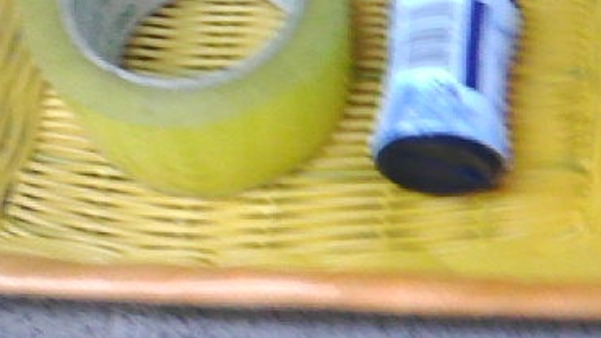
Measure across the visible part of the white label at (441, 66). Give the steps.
True size ≈ 4.1 cm
Edges: (389, 63), (507, 71)
Apparent size = sqrt((507 - 389)^2 + (71 - 63)^2) = 118 px
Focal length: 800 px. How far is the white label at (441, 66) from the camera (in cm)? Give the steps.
Depth = focal length * true size / apparent size = 800 * 4.1 / 118 = 27.8 cm
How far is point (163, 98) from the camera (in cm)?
25.5
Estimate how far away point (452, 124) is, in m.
0.26
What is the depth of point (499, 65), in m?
0.27
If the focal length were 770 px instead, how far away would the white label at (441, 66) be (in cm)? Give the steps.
Depth = focal length * true size / apparent size = 770 * 4.1 / 118 = 26.8 cm
